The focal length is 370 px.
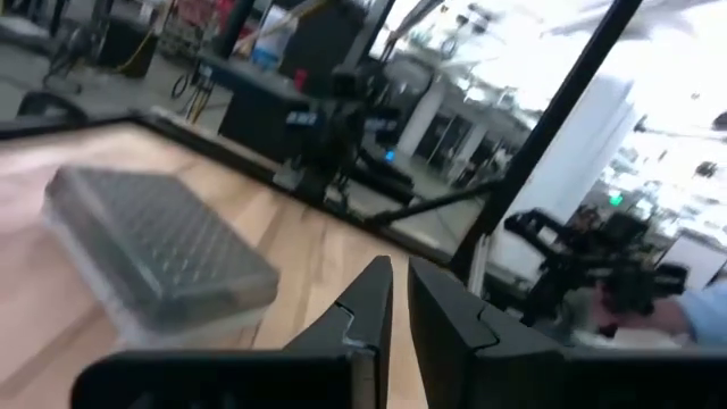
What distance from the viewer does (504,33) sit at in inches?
174.60

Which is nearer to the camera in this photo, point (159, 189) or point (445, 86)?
point (159, 189)

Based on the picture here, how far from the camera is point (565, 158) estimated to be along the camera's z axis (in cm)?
404.4

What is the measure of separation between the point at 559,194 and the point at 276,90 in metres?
3.632

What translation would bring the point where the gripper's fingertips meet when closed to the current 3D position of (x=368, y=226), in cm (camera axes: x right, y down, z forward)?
(-0.6, 1.9, 67.4)

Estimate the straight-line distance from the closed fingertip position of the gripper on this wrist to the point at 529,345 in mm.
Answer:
54

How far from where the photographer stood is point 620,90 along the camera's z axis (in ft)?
12.583

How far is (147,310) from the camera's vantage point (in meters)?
0.260

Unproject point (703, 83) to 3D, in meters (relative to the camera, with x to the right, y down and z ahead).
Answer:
(3.598, -1.334, 3.887)

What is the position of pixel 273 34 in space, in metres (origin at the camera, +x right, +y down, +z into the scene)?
(-0.538, -1.002, 2.109)

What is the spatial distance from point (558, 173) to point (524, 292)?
3.704 metres

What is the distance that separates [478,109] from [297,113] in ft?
14.639

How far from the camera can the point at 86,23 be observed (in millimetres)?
3120

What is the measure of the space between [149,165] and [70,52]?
3.607 meters

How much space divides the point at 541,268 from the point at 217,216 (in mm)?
786

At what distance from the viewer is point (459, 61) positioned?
15.186 ft

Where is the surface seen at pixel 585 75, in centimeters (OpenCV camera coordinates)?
(41.6, -25.2, 69.1)

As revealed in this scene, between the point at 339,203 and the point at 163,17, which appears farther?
the point at 163,17

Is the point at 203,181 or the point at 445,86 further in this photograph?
the point at 445,86

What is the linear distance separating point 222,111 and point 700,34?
4.903 meters

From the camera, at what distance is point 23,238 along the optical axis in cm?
31.4

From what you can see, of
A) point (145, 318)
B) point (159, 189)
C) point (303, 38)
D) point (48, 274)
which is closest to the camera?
point (145, 318)

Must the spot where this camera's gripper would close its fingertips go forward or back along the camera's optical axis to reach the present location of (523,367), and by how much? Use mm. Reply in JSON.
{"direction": "back", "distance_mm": 67}

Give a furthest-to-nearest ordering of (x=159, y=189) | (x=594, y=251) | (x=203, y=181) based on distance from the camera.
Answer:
(x=594, y=251) → (x=203, y=181) → (x=159, y=189)

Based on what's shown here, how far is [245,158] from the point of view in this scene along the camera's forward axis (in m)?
0.748

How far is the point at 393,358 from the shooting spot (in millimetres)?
430

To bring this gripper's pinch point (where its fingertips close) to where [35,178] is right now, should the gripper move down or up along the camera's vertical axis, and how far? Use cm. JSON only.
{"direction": "up", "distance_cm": 5.1}
